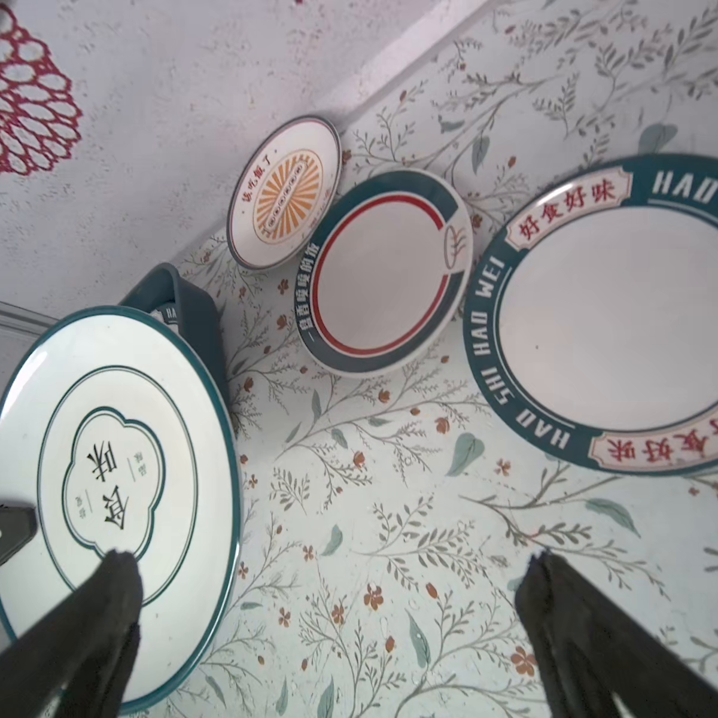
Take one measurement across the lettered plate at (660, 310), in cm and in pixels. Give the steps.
Actual size: about 17.4 cm
Edges: (660, 154), (660, 473)
Size in the image = 473 - 154 = 319 px
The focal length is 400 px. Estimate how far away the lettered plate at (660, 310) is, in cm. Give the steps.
Depth = focal length * actual size / size in the image = 400 * 17.4 / 319 = 21.8 cm
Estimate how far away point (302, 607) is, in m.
0.333
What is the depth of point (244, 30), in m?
0.400
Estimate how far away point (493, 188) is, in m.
0.321
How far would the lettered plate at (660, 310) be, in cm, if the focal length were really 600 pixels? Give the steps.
Depth = focal length * actual size / size in the image = 600 * 17.4 / 319 = 32.7 cm
